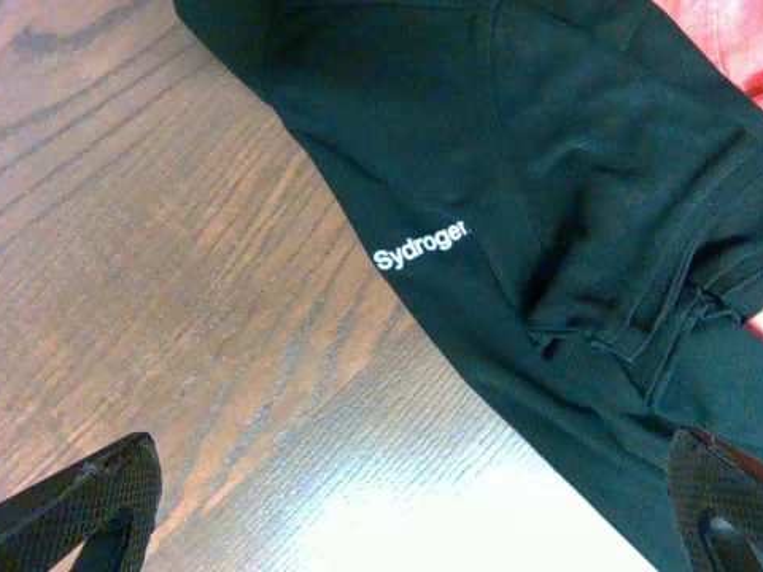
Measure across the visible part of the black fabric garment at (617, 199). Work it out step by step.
Actual span ≈ 22.2 cm
Opposite edges: (454, 365), (730, 85)
Apparent span = √((730 − 454)² + (365 − 85)²) = 393 px
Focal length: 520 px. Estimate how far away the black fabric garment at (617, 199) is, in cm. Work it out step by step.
Distance = focal length × actual span ÷ apparent span = 520 × 22.2 ÷ 393 = 29.4 cm
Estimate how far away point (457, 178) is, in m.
0.300
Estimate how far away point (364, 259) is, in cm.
31.0
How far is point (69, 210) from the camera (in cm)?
30.6
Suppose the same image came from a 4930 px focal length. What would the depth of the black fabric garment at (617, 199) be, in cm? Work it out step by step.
Distance = focal length × actual span ÷ apparent span = 4930 × 22.2 ÷ 393 = 278.5 cm
